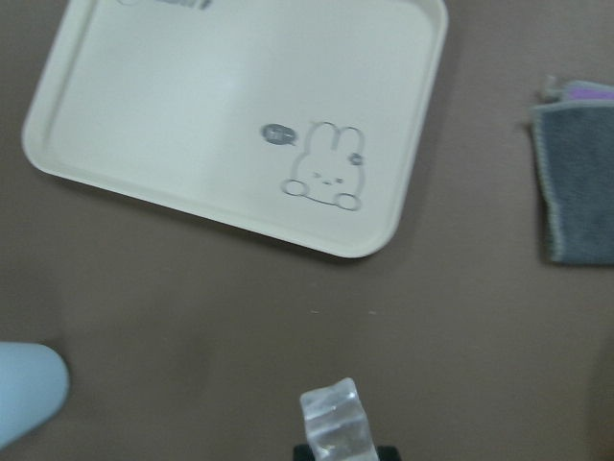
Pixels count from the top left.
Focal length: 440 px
**Question:** Could you estimate how far the surface at (411, 125) is from the camera? [meters] Answer in a sentence.
**Answer:** Along the camera's viewing axis, the surface at (411, 125) is 0.337 m out.

**Question:** distance the surface at (411, 125) and the surface at (243, 361)
[meters] Answer in a sentence.
**Answer:** The Euclidean distance from the surface at (411, 125) to the surface at (243, 361) measures 0.217 m.

**Question:** Any idea how far the surface at (367, 275) is from the surface at (121, 351)? [meters] Answer in a sentence.
**Answer:** In the real scene, the surface at (367, 275) and the surface at (121, 351) are separated by 0.196 m, point to point.

**Question:** Distance of the surface at (121, 351) from camera < 0.5 m?
**Answer:** yes

**Question:** Along the viewing direction, how far away is the surface at (367, 275)? [meters] Answer in a sentence.
**Answer:** From where the picture was taken, the surface at (367, 275) is about 0.325 m away.

**Question:** Estimate how far from the lens the surface at (310, 203) is. [meters] Answer in a sentence.
**Answer:** From where the picture was taken, the surface at (310, 203) is about 0.337 m away.

